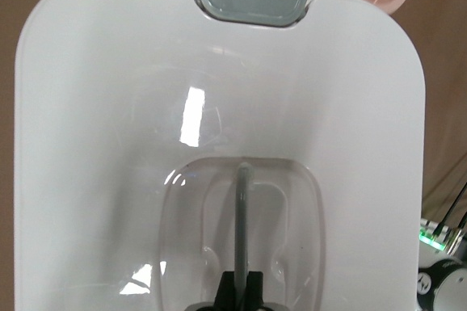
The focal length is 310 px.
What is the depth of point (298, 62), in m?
0.186
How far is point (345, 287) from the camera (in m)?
0.202
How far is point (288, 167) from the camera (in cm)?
20.2
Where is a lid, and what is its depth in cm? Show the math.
Position in the image: (90, 177)
Opposite edges: (14, 168), (422, 168)
Apparent span = 422 - 14 = 408 px
Actual span ≈ 22.7 cm
Depth = focal length · actual span / apparent span = 310 · 22.7 / 408 = 17.2 cm
